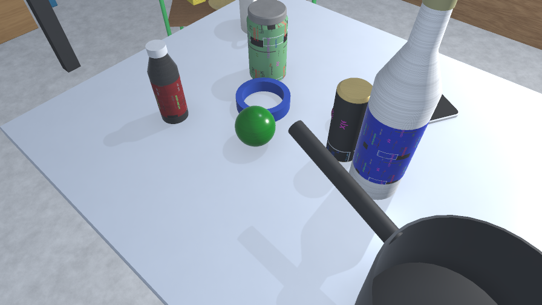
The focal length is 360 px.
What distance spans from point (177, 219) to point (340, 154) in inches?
10.38

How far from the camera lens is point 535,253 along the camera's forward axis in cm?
35.9

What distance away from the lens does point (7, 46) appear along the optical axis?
234.1cm

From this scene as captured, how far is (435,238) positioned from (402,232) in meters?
0.069

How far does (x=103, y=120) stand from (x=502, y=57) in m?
2.452

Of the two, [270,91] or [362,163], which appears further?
[270,91]

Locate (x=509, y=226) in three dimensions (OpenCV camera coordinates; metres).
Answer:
(0.336, 0.104, 0.501)

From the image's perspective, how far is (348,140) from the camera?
53.1 centimetres

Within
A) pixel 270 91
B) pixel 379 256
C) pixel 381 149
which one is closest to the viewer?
pixel 379 256

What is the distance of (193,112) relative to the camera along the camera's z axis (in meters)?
0.652

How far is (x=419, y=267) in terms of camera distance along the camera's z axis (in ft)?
1.507

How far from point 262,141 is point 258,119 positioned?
3.8 centimetres

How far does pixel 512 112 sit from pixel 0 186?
194.6cm

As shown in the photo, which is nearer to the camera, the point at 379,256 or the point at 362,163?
the point at 379,256

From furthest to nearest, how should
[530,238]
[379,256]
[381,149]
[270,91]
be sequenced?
[270,91]
[530,238]
[381,149]
[379,256]

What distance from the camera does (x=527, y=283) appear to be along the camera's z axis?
382 millimetres

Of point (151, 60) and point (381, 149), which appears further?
point (151, 60)

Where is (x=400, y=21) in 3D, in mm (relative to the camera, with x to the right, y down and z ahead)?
(917, -930, 2533)

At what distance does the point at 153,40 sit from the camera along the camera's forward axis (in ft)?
1.786

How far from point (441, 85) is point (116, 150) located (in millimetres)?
492

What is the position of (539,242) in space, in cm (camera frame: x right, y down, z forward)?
(36.6, 12.2, 48.6)

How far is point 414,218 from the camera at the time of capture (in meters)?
0.510

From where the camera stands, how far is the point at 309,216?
1.681ft
